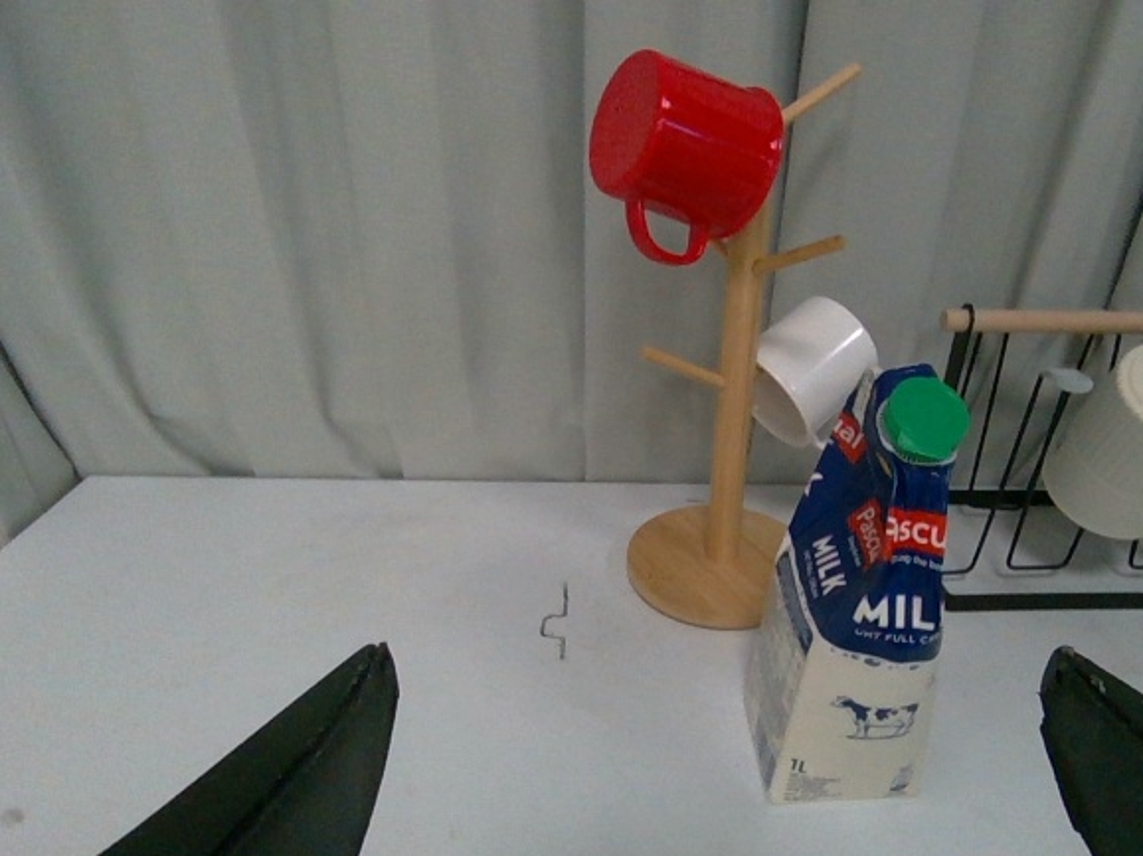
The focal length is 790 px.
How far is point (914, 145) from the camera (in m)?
0.46
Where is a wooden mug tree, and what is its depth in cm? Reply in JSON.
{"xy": [701, 562], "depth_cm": 51.5}
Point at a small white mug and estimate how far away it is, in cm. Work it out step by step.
Location: (815, 354)
Endpoints: (767, 429), (845, 307)
Span in the image = sqrt((845 - 767)^2 + (429 - 307)^2) = 145 px
Real span ≈ 8.6 cm
Distance = focal length * real span / span in the image = 790 * 8.6 / 145 = 46.9 cm
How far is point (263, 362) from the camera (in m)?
0.54
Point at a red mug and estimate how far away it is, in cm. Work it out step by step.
Location: (683, 139)
Endpoints: (646, 253), (709, 76)
Span in the image = sqrt((709 - 646)^2 + (253 - 76)^2) = 188 px
Real span ≈ 8.1 cm
Distance = focal length * real span / span in the image = 790 * 8.1 / 188 = 34.0 cm
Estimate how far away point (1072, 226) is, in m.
0.50
